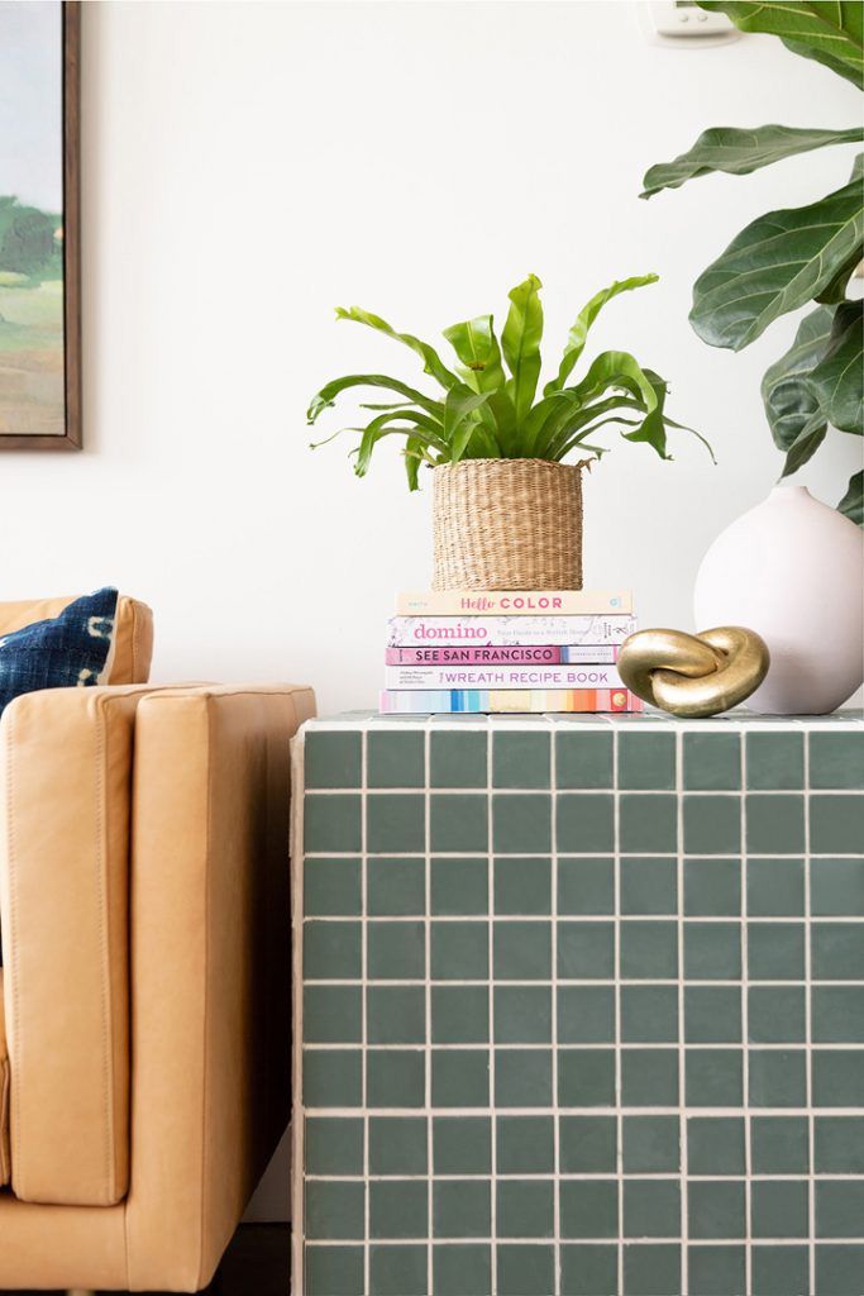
[INFO] measured depth of the book spine located at column 506, row 701: 6 ft
[INFO] nearer the camera, the large green leaf located at column 524, row 343 or the gold knot sculpture: The gold knot sculpture
[INFO] range the woven seagrass basket planter located at column 506, row 525 to the gold knot sculpture located at column 695, row 668: 1 ft
[INFO] the woven seagrass basket planter depth (from camera): 6 ft
